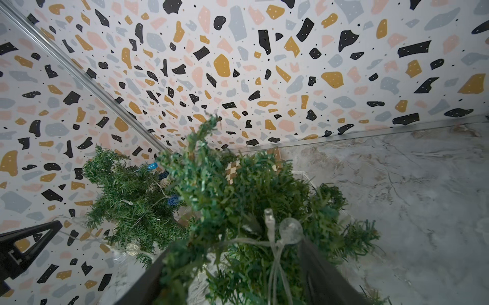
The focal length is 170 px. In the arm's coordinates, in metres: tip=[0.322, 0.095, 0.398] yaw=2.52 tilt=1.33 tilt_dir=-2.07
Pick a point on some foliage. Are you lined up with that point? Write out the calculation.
Foliage: pixel (146, 225)
Spot straight below the gripper: (266, 269)
Offset right in the image ~ -0.350 m
Offset up in the image ~ 0.160 m
Image right, in the arm's axes = (cos(yaw), sin(yaw)) = (cos(2.52), sin(2.52)) = (-0.813, 0.582)
Image up, in the arm's axes = (-sin(yaw), cos(yaw)) = (-0.582, -0.813)
Move = offset right * image right + offset up * image up = -0.350 * (-0.813, 0.582) + 0.160 * (-0.582, -0.813) = (0.191, -0.334) m
Target = tip + move = (0.322, 0.095) + (0.191, -0.334) = (0.513, -0.239) m
Length of the move = sqrt(0.191**2 + (-0.334)**2) = 0.385 m
Lined up (within 0.02 m)? 0.385 >= 0.02, so no
